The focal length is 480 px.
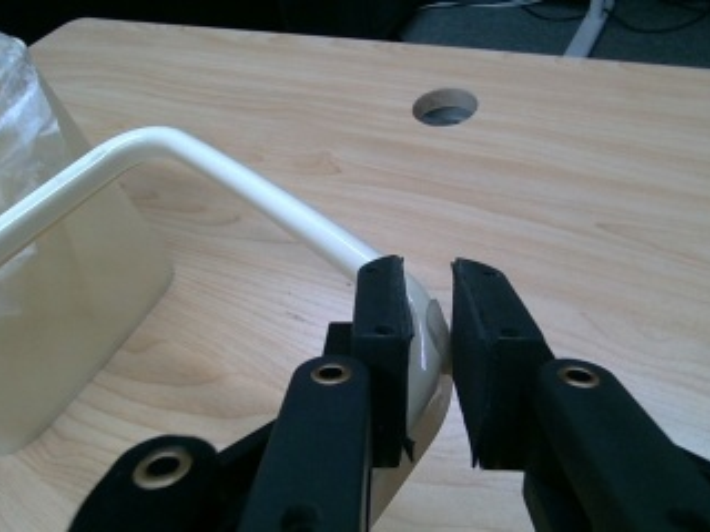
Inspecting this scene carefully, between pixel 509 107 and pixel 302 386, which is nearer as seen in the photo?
pixel 302 386

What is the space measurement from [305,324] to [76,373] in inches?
4.89

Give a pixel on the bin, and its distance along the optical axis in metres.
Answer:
(16, 333), 0.233 metres

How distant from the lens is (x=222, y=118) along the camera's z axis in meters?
0.42

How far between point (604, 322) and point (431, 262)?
0.10 metres

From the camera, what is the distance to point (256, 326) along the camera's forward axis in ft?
0.90

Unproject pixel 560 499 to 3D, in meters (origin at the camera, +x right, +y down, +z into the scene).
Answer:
(0.028, 0.032, 0.064)

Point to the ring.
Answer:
(207, 158)

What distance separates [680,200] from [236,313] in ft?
0.87

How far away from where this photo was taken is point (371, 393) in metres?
0.07

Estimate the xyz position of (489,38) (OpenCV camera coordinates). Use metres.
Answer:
(0.464, -0.784, 1.629)

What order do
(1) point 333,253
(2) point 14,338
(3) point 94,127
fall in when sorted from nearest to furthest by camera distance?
(1) point 333,253
(2) point 14,338
(3) point 94,127

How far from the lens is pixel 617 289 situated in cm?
24.0

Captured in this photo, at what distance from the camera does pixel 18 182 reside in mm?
202

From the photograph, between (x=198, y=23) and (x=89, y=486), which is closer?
(x=89, y=486)

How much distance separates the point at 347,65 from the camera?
0.43m

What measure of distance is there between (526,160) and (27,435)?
1.071ft

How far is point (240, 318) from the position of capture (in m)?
0.28

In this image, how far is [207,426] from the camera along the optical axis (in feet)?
0.80
